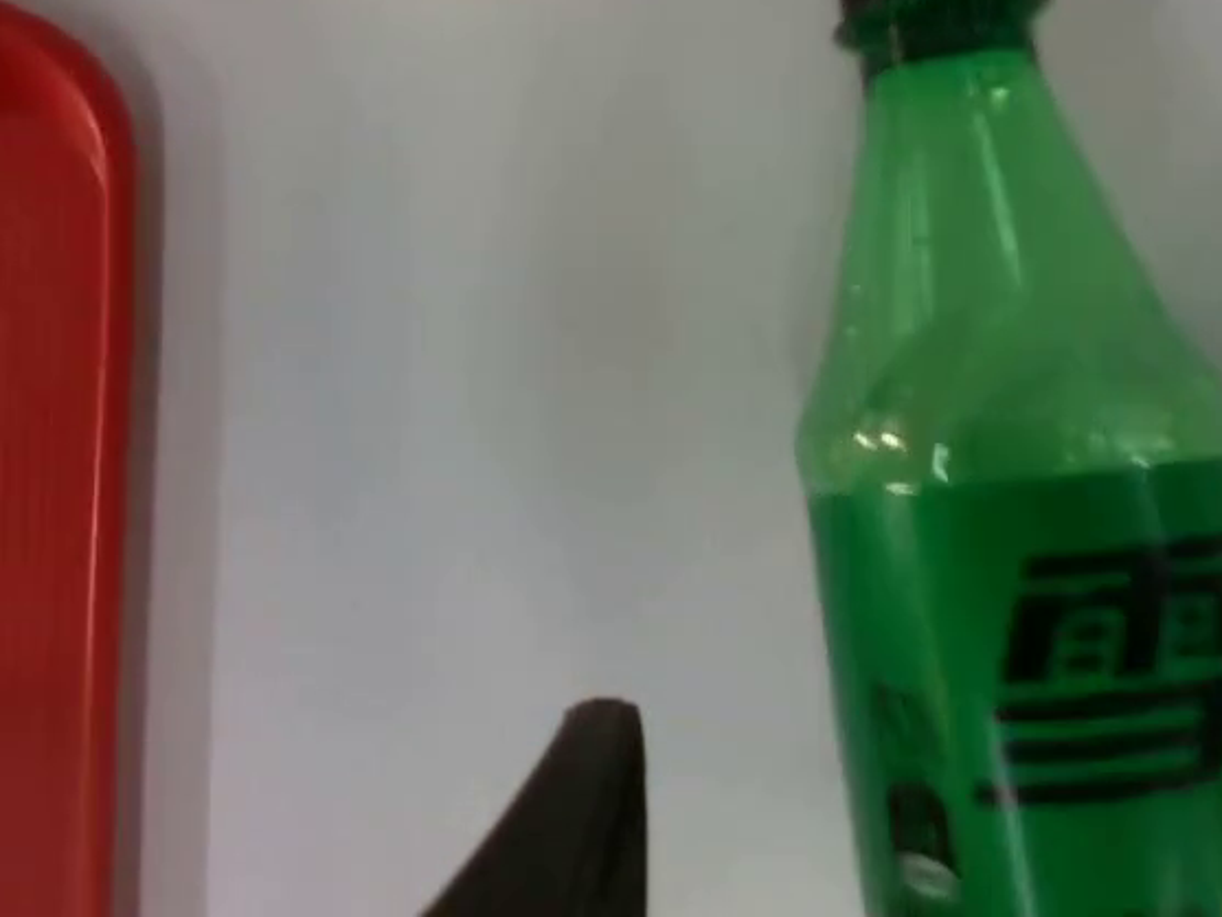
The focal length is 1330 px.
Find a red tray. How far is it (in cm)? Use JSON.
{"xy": [66, 137], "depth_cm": 23.5}
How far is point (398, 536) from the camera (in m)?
0.24
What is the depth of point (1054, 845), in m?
0.16
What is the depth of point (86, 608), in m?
0.24
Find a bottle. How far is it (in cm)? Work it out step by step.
Position in the image: (1021, 461)
Edge pixels: (797, 448), (1220, 385)
Span in pixels = √((1220 - 797)² + (448 - 385)²) = 428 px
Physical span ≈ 5.8 cm
Distance = focal length · physical span / span in pixels = 1330 · 5.8 / 428 = 18.0 cm
